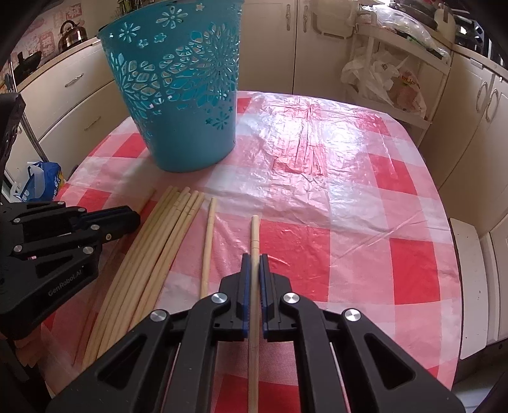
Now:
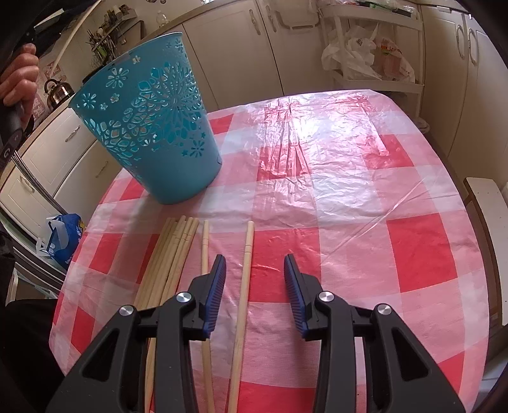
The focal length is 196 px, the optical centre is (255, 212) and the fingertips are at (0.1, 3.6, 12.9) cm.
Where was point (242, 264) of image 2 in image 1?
[250, 254]
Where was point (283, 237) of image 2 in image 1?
[295, 232]
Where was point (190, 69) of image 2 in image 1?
[239, 39]
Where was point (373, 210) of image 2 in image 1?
[380, 226]
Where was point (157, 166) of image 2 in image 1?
[175, 127]
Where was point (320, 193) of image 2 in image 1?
[334, 198]
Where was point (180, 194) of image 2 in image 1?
[187, 163]
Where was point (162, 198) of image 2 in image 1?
[166, 163]
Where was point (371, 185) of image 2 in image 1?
[380, 202]
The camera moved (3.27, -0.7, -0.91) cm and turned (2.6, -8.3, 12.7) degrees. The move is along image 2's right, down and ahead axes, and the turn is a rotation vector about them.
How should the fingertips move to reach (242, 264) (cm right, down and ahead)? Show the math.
In image 1: (250, 254)
Lens distortion: small
Without the rotation = (250, 254) rotated by (-2.6, 8.3, -12.7) degrees = (289, 261)
Disparity in x = 289 - 242 = 47 px
Pixels from centre = 289 - 255 = 34 px
Depth = (focal length × move right - pixels from centre × move ahead) / disparity = (196 × 3.27 - 34 × (-0.91)) / 47 = (640.92 - (-30.94)) / 47 = 671.86 / 47 = 14.3 cm
Right of the camera = (x - centre x) × depth / focal length = (242 - 255) × 14.3 / 196 = -0.9 cm
Down from the camera = (y - centre y) × depth / focal length = (264 - 212) × 14.3 / 196 = 3.8 cm
From the fingertips = (right, down, depth) - fingertips = (-0.9, 3.8, 14.3) - (0.1, 3.6, 12.9) = (-1.0, 0.2, 1.4) cm
Would closing now pinch that exact spot? maybe
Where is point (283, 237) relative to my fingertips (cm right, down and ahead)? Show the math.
In image 1: (295, 232)
Lens distortion: small
Without the rotation = (295, 232) rotated by (-2.6, 8.3, -12.7) degrees = (330, 229)
Disparity in x = 330 - 283 = 47 px
Pixels from centre = 330 - 255 = 75 px
Depth = (focal length × move right - pixels from centre × move ahead) / disparity = (196 × 3.27 - 75 × (-0.91)) / 47 = (640.92 - (-68.25)) / 47 = 709.17 / 47 = 15.1 cm
Right of the camera = (x - centre x) × depth / focal length = (283 - 255) × 15.1 / 196 = 2.2 cm
Down from the camera = (y - centre y) × depth / focal length = (237 - 212) × 15.1 / 196 = 1.9 cm
From the fingertips = (right, down, depth) - fingertips = (2.2, 1.9, 15.1) - (0.1, 3.6, 12.9) = (2.1, -1.7, 2.2) cm
Would closing now pinch that exact spot? no
